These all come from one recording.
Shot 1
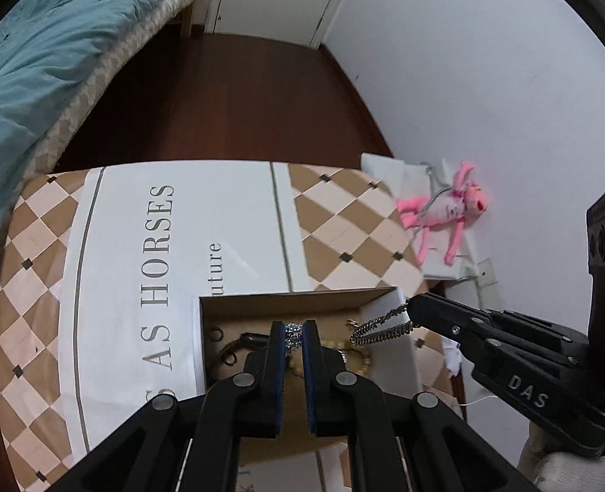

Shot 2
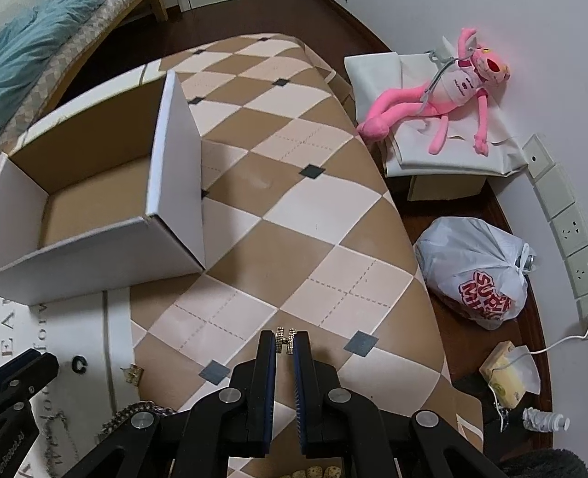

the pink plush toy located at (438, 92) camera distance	53.9 cm
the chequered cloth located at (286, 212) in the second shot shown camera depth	18.2 cm
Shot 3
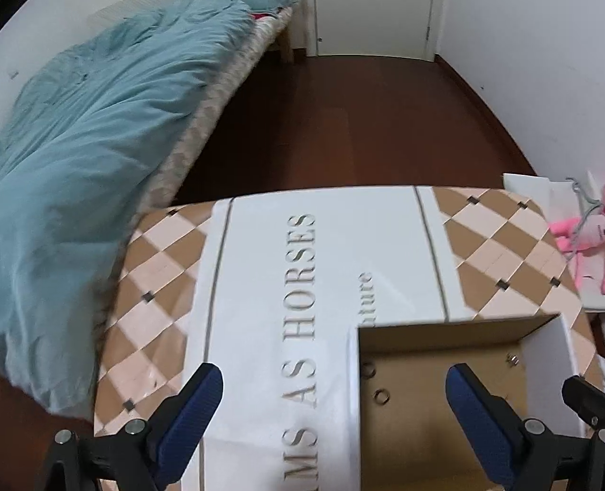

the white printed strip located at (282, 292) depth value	27.2 cm
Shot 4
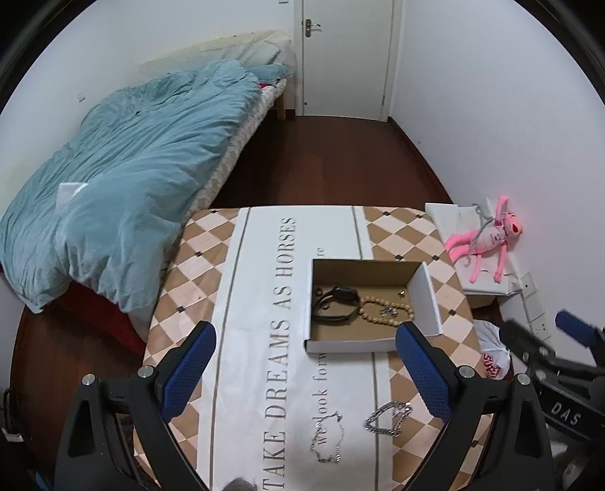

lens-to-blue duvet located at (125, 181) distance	32.4 cm
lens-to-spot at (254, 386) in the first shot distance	7.6 cm
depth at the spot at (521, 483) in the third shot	3.4 cm
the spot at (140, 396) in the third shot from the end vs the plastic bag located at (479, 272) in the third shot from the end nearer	the spot at (140, 396) in the third shot from the end
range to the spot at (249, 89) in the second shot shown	24.3 cm
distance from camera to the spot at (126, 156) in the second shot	20.2 cm
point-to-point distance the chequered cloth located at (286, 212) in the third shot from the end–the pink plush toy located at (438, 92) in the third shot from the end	59.4 cm
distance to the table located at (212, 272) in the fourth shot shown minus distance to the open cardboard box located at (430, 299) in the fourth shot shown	10.1 cm
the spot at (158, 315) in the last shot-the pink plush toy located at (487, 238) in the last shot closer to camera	the spot at (158, 315) in the last shot
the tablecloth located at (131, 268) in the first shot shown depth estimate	21.7 cm
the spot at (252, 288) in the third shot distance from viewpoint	27.7 cm
